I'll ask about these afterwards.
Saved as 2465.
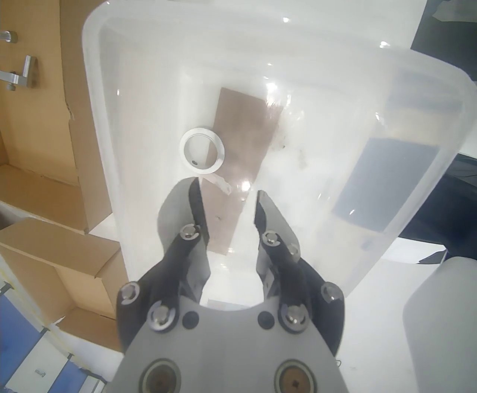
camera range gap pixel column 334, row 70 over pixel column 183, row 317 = 90 millimeters
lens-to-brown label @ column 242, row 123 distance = 180 millimeters
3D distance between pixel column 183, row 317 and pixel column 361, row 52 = 223 millimeters
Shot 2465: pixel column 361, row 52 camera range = 141 millimeters
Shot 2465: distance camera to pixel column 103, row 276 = 251 millimeters
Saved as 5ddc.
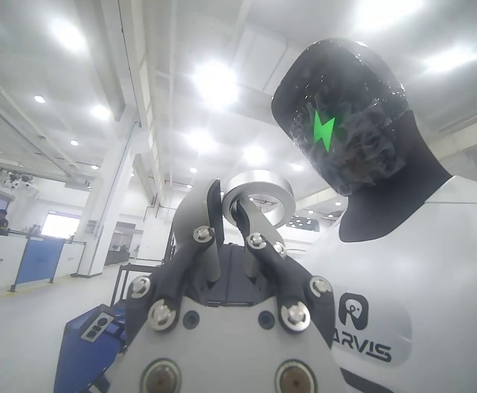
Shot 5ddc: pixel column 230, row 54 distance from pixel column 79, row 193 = 6818 millimeters
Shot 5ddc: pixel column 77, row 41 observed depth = 3027 millimeters
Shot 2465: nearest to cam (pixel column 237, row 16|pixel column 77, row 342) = Pixel column 237, row 16
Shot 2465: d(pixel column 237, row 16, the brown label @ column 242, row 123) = 87 millimeters
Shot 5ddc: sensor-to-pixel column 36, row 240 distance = 3514 millimeters
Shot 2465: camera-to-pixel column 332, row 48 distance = 143 millimeters
